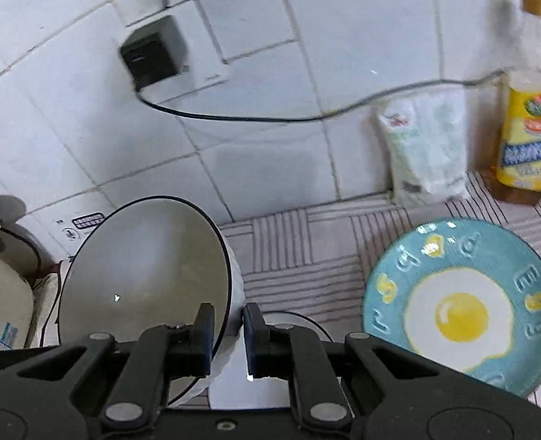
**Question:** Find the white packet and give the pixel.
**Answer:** 426,145

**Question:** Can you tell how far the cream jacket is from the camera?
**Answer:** There isn't a cream jacket in this view.

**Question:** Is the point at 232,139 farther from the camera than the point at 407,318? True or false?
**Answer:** True

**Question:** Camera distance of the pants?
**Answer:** The camera can't see the pants from here.

